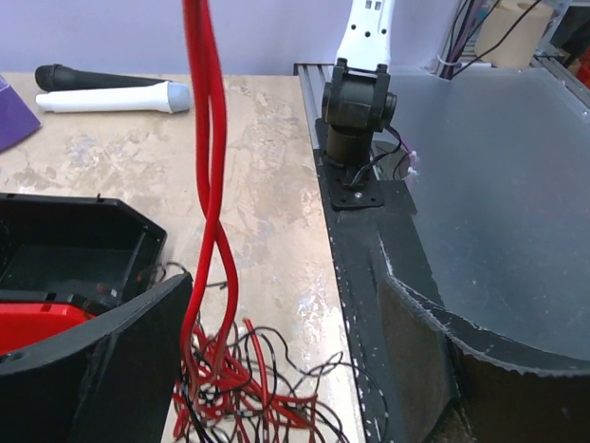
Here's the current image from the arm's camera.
Of the pair pixel x=97, y=255 and pixel x=81, y=63, the one farther out is pixel x=81, y=63.
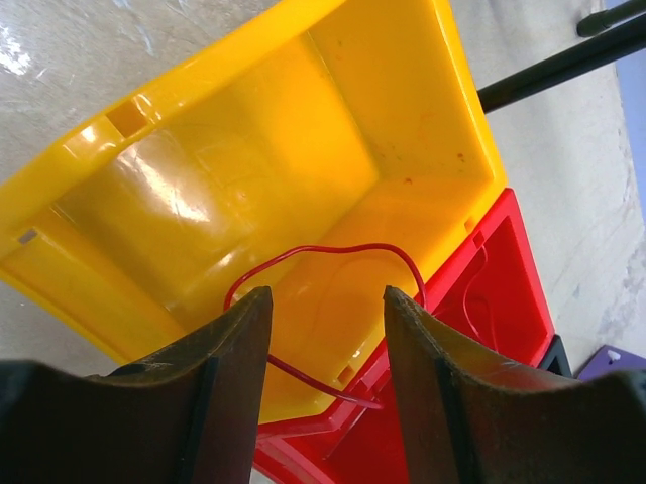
Of the pair pixel x=511, y=464 and pixel x=286, y=451, the one farther out is pixel x=286, y=451.
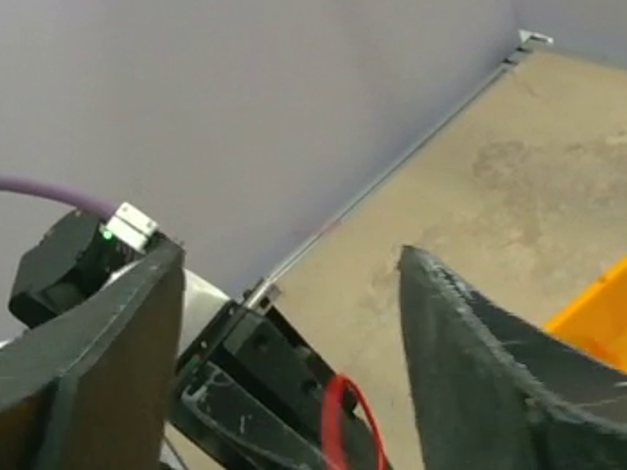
Of the pair pixel x=194, y=452 and pixel x=167, y=257, the one farther out is pixel x=194, y=452.
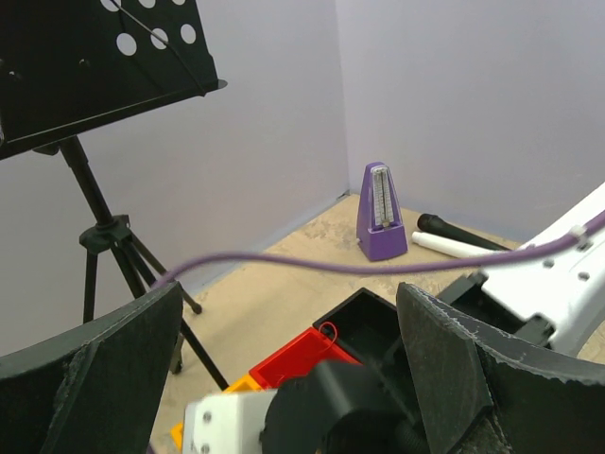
Of the pair pixel x=478, y=427 and pixel x=410, y=348, the one farther out is pixel x=410, y=348.
